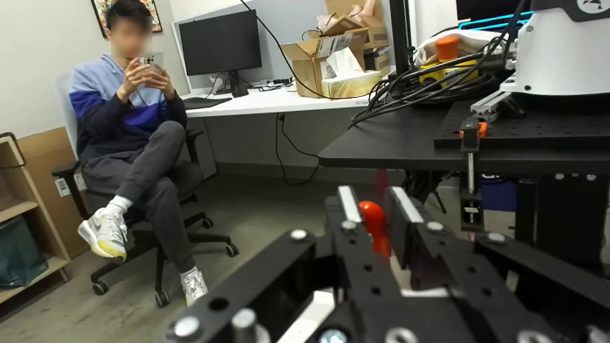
How far does the spot at (305,206) sit from the spot at (372,257)? Use centimetres.
Answer: 206 cm
Going by depth from the camera, is the spot at (45,258) the nearer one relative to the spot at (372,257)? Reply YES or NO.
Answer: NO
Is the spot at (54,222) nearer than 300 cm to the camera or not? Reply YES or NO.
Answer: YES
Verify: the spot at (305,206) has smaller depth from the camera than the spot at (304,71). Reply YES or NO.
Answer: NO
Compare the depth of the spot at (550,45) and the spot at (225,156). Which is farther?
Answer: the spot at (225,156)
In three-dimensional space, how far apart are the spot at (45,258) and the spot at (550,45)? Use centimetres.
Answer: 217 cm
Kindly provide the distance between the spot at (54,222) and the spot at (225,156). Use centimetres.
Answer: 131 cm
